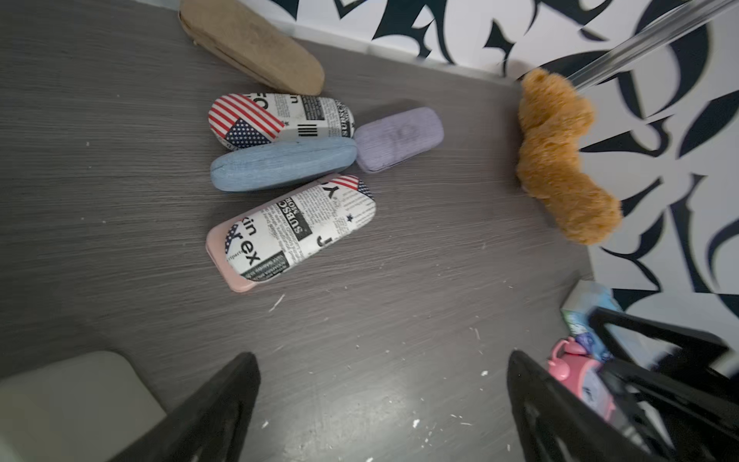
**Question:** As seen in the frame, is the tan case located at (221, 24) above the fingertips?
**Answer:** yes

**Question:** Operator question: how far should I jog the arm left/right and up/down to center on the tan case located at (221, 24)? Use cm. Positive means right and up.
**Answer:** (-16.8, 14.1)

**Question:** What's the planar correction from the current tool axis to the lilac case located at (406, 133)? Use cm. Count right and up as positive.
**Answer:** (4.3, 2.7)

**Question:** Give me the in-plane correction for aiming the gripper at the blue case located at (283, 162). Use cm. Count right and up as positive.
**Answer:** (-9.5, 2.0)

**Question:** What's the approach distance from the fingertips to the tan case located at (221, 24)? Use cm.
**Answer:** 27.8

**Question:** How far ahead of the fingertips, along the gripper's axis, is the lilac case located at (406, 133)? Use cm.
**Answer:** 32.1

